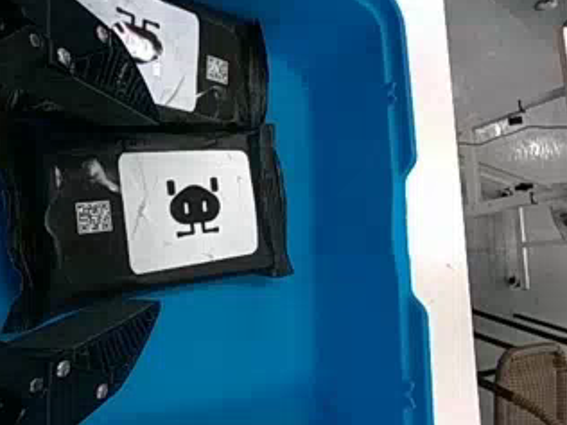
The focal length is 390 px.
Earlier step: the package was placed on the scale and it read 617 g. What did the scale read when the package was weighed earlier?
617 g
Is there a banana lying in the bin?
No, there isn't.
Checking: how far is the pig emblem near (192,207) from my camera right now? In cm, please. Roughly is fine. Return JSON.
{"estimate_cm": 20}
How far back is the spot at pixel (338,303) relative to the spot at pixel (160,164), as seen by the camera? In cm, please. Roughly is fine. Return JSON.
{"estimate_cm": 6}
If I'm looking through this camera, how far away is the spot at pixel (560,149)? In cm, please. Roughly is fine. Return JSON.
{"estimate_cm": 271}
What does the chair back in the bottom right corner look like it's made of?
Woven wicker or rattan
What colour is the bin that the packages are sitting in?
The bin is bright blue.
